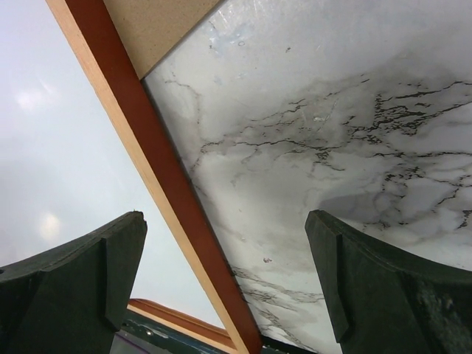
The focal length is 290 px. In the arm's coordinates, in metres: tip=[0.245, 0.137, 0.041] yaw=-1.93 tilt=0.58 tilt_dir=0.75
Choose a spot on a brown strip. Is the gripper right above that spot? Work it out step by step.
Brown strip: at (84, 21)
Where the gripper would land: (252, 187)
Offset right in the picture ≈ -0.077 m
Offset up in the picture ≈ 0.084 m
Picture right, in the arm's axes = (cos(yaw), sin(yaw)) = (cos(-1.93), sin(-1.93)) = (-0.352, -0.936)
Picture up, in the arm's axes = (-sin(yaw), cos(yaw)) = (0.936, -0.352)
Move = offset right × picture right + offset up × picture up = -0.077 × (-0.352, -0.936) + 0.084 × (0.936, -0.352) = (0.106, 0.043) m
Target = tip + move = (0.245, 0.137) + (0.106, 0.043) = (0.351, 0.180) m
Distance to move = √(0.106² + 0.043²) = 0.114 m
Lined up (within 0.02 m)? 0.114 ≥ 0.02, so no
